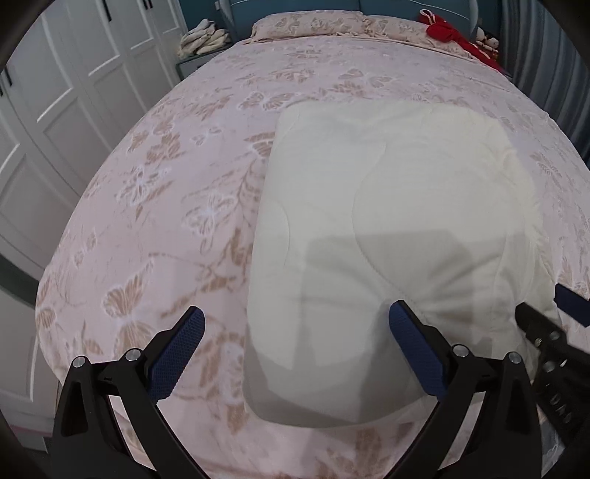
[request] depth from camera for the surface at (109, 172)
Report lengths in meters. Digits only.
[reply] 0.372
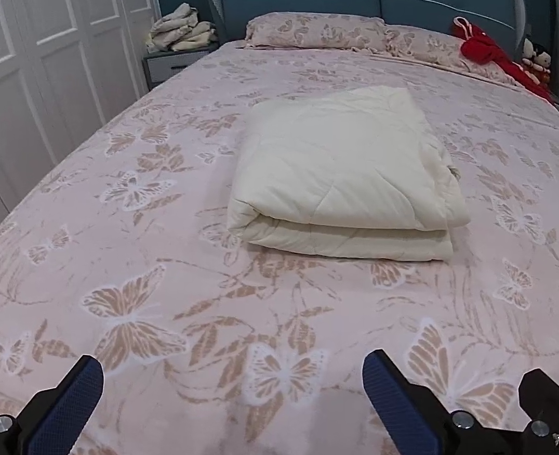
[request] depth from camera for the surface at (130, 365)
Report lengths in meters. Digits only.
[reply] 0.237
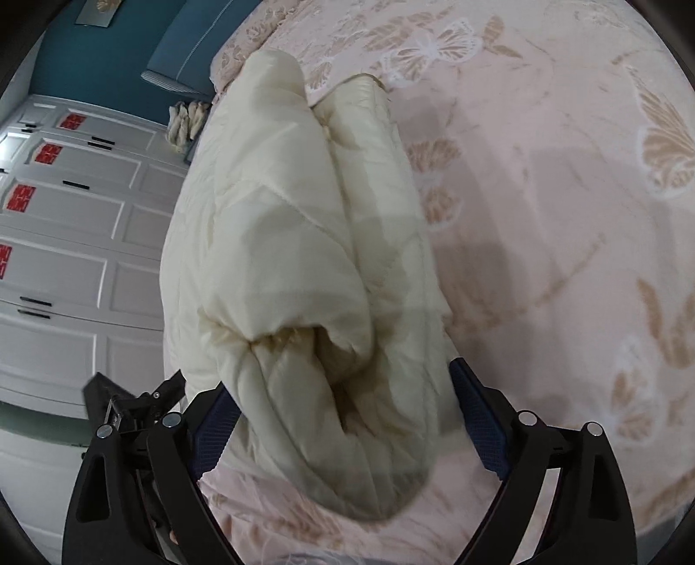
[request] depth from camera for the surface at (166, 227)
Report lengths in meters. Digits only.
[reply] 1.307
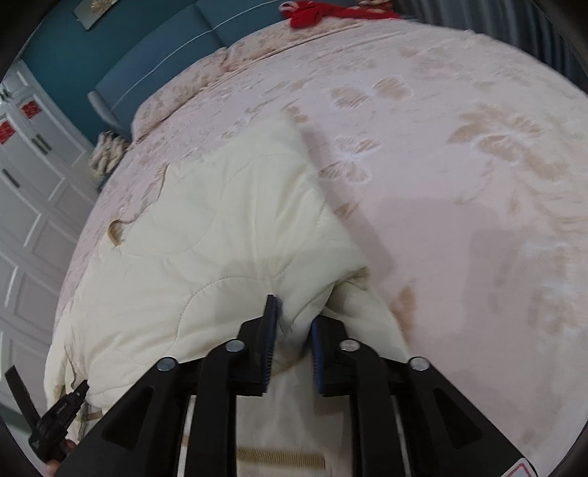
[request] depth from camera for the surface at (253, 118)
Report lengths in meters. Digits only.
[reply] 0.323
